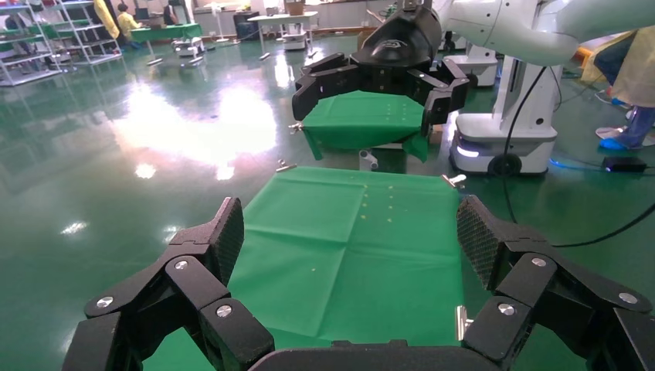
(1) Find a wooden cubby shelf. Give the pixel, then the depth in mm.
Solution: Not in this picture
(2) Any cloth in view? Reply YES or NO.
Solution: YES
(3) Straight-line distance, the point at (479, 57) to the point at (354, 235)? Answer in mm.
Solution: 3401
